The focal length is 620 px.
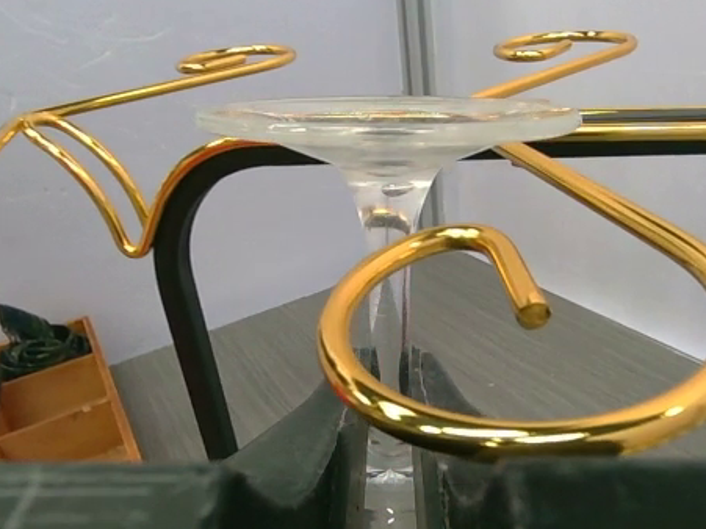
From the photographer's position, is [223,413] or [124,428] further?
[124,428]

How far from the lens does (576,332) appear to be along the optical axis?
0.579 meters

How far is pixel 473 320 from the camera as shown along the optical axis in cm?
62.2

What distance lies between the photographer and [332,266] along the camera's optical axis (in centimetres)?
78.7

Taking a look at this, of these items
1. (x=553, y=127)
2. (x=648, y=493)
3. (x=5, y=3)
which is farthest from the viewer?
(x=5, y=3)

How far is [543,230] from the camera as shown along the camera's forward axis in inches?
26.28

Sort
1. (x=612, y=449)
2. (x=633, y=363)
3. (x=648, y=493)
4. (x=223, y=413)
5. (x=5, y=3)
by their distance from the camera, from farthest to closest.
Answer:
(x=5, y=3) > (x=633, y=363) > (x=223, y=413) > (x=612, y=449) > (x=648, y=493)

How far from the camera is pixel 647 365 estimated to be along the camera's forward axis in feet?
1.686

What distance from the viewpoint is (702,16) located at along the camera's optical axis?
1.479 feet

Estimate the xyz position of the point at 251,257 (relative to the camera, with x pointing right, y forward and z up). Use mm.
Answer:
(-117, 728, 8)

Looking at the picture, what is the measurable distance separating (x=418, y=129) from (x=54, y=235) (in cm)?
59.0

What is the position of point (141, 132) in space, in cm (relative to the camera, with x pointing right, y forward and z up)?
(-21.0, 63.5, 13.2)

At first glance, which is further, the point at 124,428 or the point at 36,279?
the point at 36,279

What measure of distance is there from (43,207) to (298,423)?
23.24 inches

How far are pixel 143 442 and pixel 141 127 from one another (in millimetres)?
310

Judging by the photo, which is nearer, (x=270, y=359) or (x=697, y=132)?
(x=697, y=132)

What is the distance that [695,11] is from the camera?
1.487 feet

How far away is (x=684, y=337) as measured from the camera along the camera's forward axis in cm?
53.6

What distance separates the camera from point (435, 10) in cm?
71.8

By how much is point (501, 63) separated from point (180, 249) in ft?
1.728

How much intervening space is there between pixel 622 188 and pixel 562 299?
5.41 inches

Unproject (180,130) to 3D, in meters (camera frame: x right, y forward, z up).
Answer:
(-0.176, 0.653, 0.137)

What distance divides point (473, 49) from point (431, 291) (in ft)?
0.899
